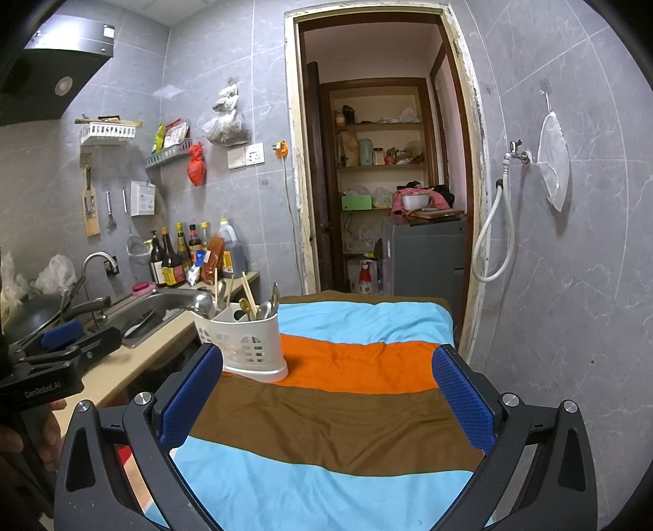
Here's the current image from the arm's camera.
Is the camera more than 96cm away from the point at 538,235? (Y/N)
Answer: N
